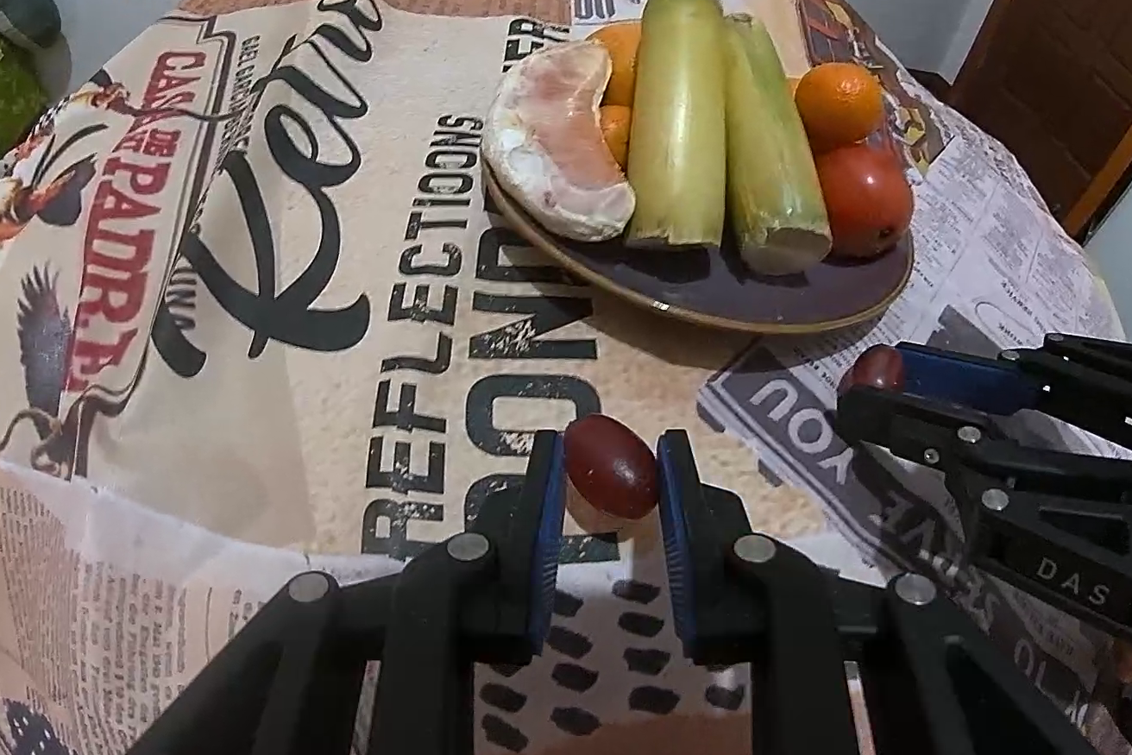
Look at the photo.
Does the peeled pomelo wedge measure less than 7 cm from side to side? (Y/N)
Y
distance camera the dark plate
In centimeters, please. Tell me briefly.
Looks like 18.2 cm.
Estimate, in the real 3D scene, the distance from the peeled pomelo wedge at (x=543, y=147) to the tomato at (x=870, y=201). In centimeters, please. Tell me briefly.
Just about 12.4 cm.
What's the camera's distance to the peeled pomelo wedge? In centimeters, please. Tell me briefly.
The camera is 17.5 cm from the peeled pomelo wedge.
